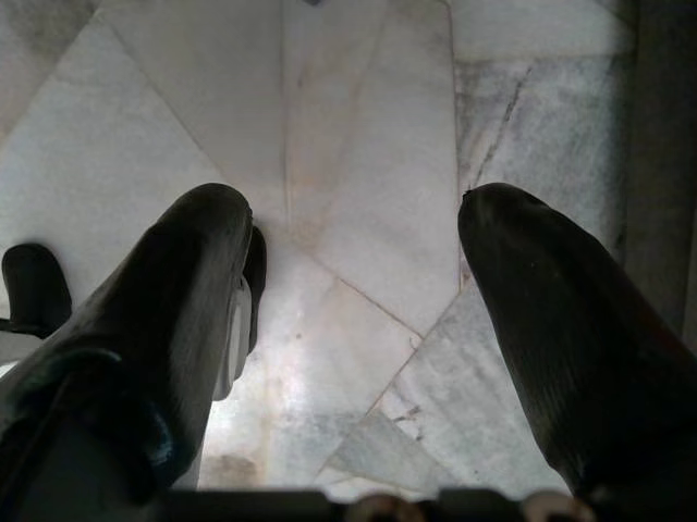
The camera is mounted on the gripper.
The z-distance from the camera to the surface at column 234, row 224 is 9 centimeters.
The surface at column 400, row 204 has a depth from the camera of 63 centimeters.
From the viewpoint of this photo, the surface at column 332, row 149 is 61 centimeters away.
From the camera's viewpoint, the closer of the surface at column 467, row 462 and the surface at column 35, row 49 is the surface at column 35, row 49.
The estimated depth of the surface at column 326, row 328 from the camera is 64 centimeters.
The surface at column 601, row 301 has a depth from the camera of 6 centimeters.
